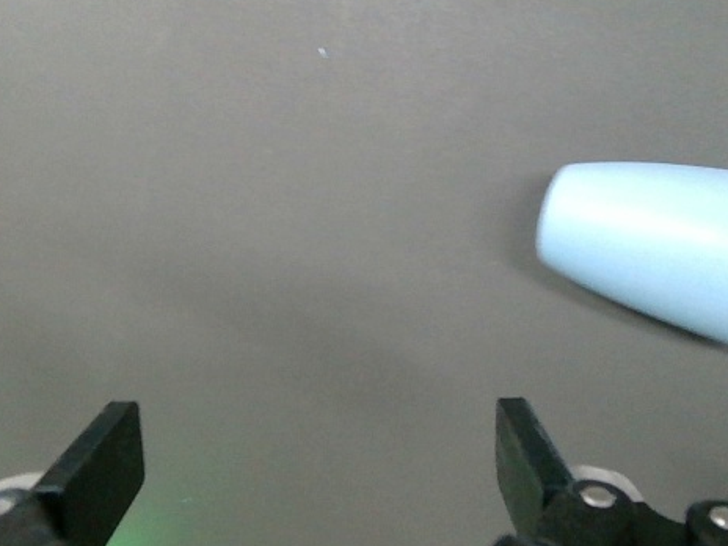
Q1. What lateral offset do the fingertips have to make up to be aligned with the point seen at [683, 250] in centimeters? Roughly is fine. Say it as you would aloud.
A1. fourteen centimetres right

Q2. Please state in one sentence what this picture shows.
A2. The picture shows a smooth, pale blue rounded object lying on a plain grey surface, with the two black jaws of a gripper visible at the lower edge.

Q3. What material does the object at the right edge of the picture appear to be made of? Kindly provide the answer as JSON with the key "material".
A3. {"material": "possibly smooth plastic"}

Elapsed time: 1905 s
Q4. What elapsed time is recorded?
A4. 1905 s

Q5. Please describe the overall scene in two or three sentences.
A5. The scene is a mostly empty grey surface viewed from a camera mounted near a gripper. A light blue, tapered object enters from the right side and casts a soft shadow. Two dark gripper fingers appear in the bottom corners, and there is a faint green glow near the left one.

